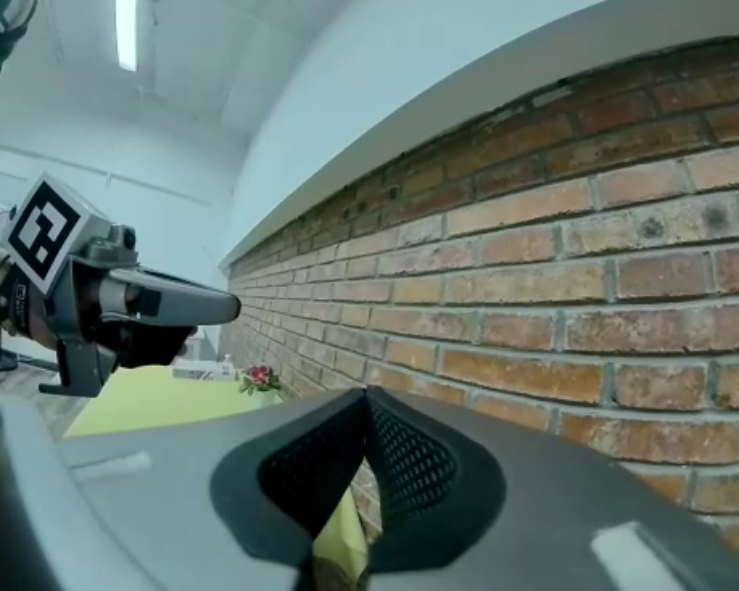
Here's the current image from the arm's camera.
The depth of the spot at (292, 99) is 109.5 cm.
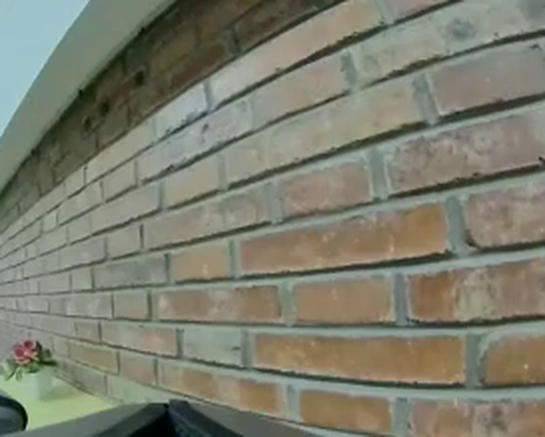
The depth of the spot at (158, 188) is 45.9 cm.
